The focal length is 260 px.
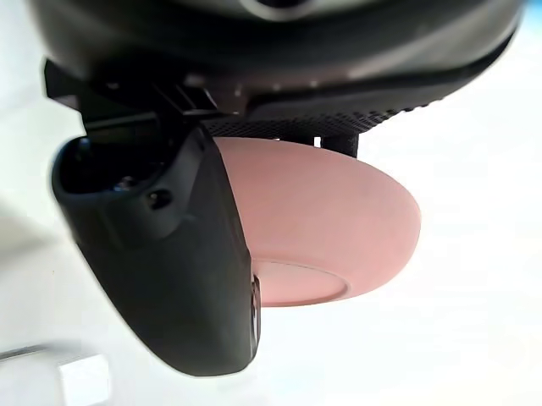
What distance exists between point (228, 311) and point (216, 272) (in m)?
0.013

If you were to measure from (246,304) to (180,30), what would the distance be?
66mm

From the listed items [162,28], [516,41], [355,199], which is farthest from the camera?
[516,41]

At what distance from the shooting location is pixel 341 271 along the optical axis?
9.7 centimetres

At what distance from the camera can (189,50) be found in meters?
0.044

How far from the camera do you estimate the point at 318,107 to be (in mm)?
56

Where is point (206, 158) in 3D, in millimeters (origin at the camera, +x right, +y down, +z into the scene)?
(-15, -11, 57)

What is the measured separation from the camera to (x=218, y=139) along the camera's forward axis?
0.082 metres

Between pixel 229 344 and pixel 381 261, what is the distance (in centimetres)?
6.8

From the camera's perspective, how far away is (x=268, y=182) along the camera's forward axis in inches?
3.31

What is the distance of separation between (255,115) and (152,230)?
3.3 centimetres

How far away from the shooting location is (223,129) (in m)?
0.079

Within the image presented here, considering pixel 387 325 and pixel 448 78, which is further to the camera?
pixel 387 325

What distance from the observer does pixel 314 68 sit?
0.153ft

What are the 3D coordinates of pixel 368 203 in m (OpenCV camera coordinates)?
(0.034, -0.001, 0.093)

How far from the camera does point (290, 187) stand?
85mm

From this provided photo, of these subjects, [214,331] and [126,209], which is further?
[214,331]

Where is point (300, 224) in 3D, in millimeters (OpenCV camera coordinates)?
(9, 6, 88)

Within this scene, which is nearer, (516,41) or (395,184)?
(395,184)

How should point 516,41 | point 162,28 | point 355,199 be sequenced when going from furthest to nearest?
point 516,41
point 355,199
point 162,28

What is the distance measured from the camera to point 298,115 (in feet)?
0.200

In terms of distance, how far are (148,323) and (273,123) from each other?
62mm

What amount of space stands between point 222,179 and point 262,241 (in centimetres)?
3.3
